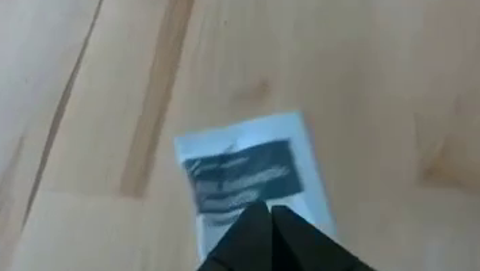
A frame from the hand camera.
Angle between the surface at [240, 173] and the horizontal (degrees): 1 deg
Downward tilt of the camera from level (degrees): 62 deg
